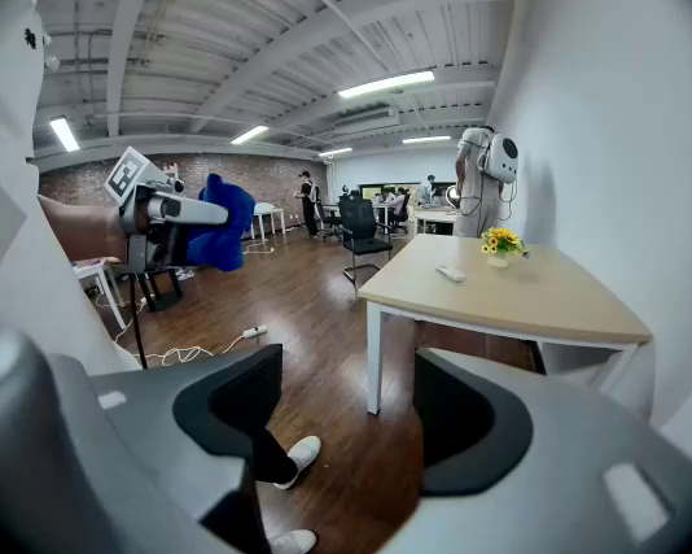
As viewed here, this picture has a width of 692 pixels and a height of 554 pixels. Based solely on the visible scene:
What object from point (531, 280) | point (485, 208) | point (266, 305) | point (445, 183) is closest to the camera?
point (531, 280)

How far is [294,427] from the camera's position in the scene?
0.815 metres

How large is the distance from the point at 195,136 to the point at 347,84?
2.918m

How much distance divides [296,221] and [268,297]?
4.212 m

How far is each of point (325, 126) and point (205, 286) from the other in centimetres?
417.7

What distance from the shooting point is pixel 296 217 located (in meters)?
5.629

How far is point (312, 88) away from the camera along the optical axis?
88.18 inches

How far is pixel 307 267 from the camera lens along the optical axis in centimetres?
268.3

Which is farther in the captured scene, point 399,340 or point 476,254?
point 399,340

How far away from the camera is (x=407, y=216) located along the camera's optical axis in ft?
13.770

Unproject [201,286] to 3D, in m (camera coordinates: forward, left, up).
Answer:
(2.243, 1.882, -0.157)

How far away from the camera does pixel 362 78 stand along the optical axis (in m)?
2.016

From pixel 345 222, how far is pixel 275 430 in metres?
1.968

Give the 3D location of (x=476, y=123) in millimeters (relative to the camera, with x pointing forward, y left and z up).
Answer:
(3312, -3168, 3626)

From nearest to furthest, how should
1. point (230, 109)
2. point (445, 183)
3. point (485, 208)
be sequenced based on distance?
point (485, 208)
point (230, 109)
point (445, 183)

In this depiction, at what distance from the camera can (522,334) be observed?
40.3 cm

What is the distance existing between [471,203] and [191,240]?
71.16 inches

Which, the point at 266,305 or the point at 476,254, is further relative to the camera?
the point at 266,305

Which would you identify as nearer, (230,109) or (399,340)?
(399,340)

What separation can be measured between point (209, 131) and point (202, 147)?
34.6cm

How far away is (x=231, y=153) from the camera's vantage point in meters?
3.596

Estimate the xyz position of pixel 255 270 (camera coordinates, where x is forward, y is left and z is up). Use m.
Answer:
(2.675, 1.293, 0.076)

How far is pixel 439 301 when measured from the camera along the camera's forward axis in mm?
545
